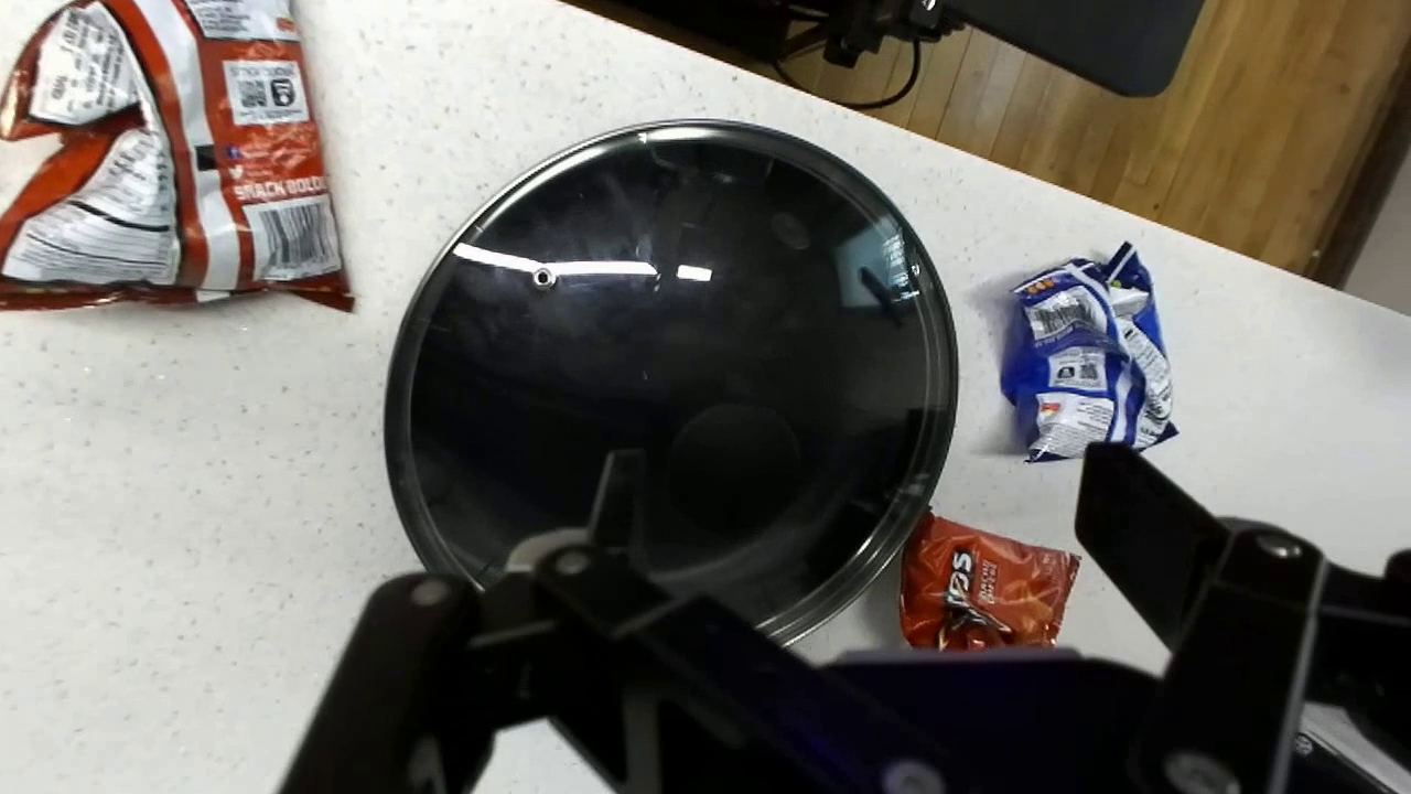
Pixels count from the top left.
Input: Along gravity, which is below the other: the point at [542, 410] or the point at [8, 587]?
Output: the point at [8, 587]
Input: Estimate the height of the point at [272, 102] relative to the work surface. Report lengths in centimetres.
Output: 2.8 centimeters
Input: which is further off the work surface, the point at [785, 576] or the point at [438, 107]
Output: the point at [785, 576]
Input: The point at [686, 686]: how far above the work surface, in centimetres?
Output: 34.1 centimeters
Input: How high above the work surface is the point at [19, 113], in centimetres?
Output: 5.3 centimeters
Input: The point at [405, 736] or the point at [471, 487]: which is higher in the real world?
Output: the point at [405, 736]
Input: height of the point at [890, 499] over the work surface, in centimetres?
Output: 4.5 centimeters
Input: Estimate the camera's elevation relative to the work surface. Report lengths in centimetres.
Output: 41.0 centimeters
